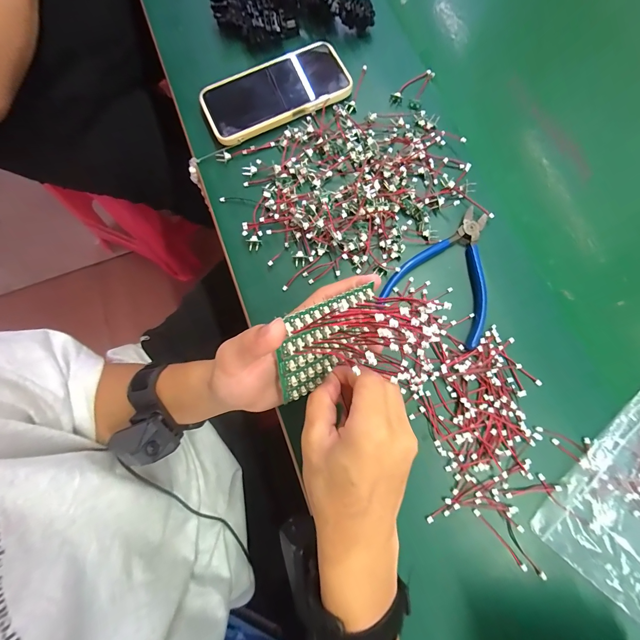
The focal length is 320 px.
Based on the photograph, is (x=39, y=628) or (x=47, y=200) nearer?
(x=39, y=628)

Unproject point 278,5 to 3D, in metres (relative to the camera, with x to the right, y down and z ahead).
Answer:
(-0.050, -0.376, 0.378)

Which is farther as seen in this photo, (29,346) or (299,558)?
(29,346)

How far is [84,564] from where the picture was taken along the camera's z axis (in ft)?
0.82

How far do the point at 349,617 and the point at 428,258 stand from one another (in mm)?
294

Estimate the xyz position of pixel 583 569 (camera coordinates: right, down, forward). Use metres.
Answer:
(0.216, 0.205, 0.259)

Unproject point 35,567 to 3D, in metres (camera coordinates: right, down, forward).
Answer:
(-0.196, 0.170, 0.217)

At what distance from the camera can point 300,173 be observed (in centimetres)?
35.0

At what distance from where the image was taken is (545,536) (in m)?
0.27

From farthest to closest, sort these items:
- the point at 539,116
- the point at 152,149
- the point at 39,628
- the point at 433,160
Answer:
the point at 539,116 > the point at 152,149 > the point at 433,160 > the point at 39,628

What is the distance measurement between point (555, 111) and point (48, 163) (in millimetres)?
1159

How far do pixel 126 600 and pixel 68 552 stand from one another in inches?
3.05

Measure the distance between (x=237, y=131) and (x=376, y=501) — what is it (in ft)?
1.26

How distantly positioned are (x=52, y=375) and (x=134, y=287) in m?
1.04

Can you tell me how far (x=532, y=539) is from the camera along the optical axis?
0.889 feet

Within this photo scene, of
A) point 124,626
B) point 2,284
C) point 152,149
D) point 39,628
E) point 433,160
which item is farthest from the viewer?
point 2,284

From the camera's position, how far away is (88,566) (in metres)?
0.25

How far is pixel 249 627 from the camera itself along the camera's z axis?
595 mm

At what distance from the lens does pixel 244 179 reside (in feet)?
1.17

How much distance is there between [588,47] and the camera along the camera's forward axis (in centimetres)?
70.6

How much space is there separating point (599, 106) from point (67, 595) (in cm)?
123.6

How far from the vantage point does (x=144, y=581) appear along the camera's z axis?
29.9cm
